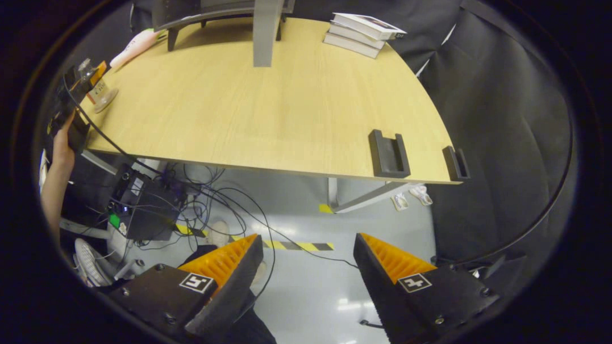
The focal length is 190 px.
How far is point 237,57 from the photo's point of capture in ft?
0.95

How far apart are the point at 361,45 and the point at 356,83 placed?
0.22 meters

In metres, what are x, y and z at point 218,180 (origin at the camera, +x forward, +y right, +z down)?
(0.878, -0.460, 0.051)

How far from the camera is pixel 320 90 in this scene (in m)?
0.27

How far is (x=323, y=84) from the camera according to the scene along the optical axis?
0.28 meters

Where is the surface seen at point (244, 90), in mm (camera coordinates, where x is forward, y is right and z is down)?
(244, -96, -143)

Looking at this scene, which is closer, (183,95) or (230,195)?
(183,95)

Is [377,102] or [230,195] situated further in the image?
[230,195]

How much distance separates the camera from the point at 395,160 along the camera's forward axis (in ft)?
0.72

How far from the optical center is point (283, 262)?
0.76 meters

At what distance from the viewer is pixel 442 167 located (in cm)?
24.7

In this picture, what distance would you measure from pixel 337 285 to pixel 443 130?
879 mm

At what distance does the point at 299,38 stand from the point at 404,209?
3.560ft

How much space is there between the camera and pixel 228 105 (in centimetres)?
22.5

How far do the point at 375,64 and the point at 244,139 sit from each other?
0.41 meters

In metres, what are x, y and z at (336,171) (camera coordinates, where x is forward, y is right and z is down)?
(0.208, 0.035, 0.000)

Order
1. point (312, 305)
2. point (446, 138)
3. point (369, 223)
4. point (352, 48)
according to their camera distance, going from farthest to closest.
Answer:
1. point (369, 223)
2. point (312, 305)
3. point (352, 48)
4. point (446, 138)

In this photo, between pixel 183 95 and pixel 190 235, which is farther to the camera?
pixel 190 235

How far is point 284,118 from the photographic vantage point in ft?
0.75

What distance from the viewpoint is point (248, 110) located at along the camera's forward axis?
8.91 inches

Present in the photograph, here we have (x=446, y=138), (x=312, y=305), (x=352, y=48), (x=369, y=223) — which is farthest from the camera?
(x=369, y=223)

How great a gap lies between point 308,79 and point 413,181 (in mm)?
258

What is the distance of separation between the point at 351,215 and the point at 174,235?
935 mm
